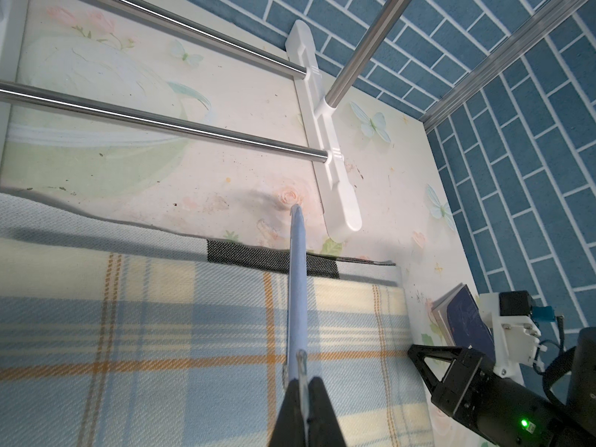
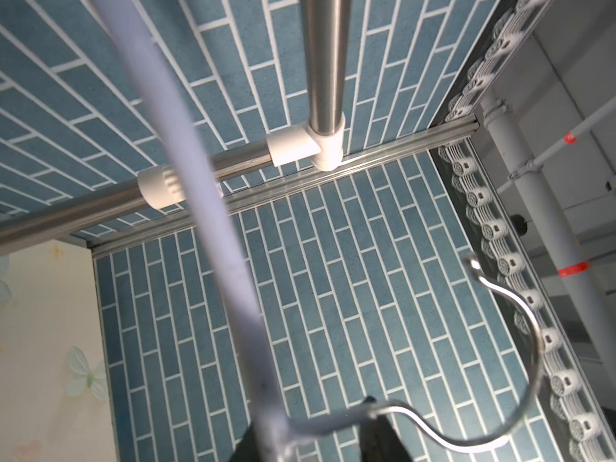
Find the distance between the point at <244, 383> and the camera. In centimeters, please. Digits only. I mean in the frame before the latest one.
22.0
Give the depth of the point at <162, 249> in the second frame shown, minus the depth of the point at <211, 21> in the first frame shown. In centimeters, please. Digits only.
22.7
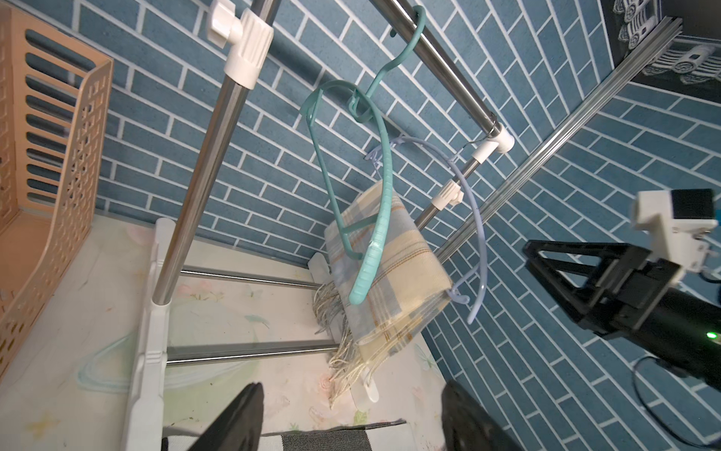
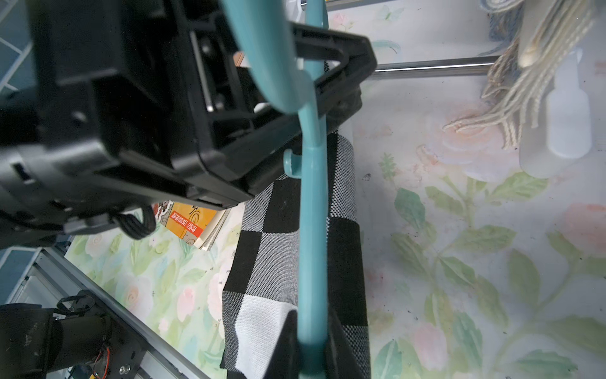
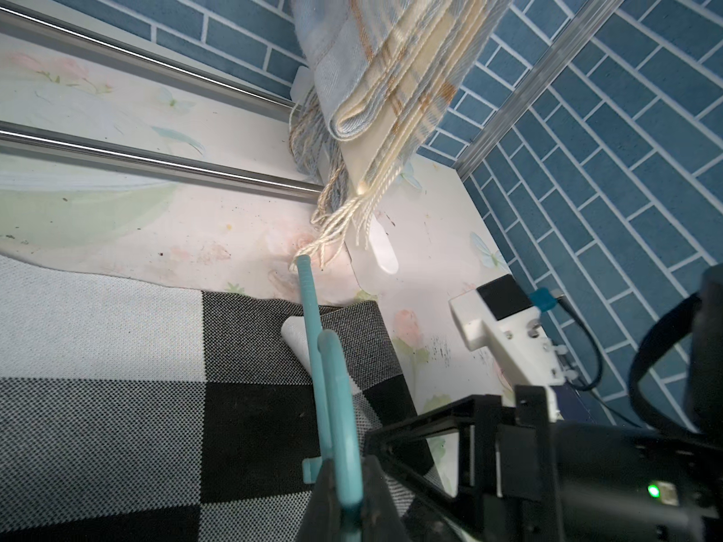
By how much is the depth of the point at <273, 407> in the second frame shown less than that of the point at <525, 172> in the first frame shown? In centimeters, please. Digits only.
43.7
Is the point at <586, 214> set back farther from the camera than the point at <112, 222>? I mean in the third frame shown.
yes
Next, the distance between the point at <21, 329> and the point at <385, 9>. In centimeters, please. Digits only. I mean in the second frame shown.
69.7
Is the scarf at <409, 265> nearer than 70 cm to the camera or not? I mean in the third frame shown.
yes
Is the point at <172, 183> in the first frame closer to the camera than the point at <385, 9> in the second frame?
yes
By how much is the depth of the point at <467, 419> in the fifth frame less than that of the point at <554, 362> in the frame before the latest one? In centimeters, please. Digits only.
2.8
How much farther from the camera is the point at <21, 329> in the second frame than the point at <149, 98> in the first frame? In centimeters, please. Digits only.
11.9
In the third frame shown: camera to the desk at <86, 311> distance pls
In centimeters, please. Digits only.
33.7
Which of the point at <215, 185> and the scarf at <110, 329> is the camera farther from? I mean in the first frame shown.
point at <215, 185>
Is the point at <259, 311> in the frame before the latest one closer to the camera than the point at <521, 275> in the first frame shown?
yes
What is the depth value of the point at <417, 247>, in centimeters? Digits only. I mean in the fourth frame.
25.0
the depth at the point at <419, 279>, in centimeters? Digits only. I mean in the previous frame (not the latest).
24.0
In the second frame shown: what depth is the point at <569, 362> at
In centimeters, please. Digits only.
50.9
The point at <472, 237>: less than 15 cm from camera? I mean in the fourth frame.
no
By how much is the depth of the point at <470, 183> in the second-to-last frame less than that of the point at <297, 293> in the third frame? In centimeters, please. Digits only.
36.2
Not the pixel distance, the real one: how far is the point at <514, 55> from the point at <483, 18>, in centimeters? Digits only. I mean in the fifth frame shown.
52.3
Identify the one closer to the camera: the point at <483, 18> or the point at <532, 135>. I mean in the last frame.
point at <483, 18>
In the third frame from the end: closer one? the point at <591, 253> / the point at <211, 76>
point at <591, 253>
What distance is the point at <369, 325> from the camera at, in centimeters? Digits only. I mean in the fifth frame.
32.1
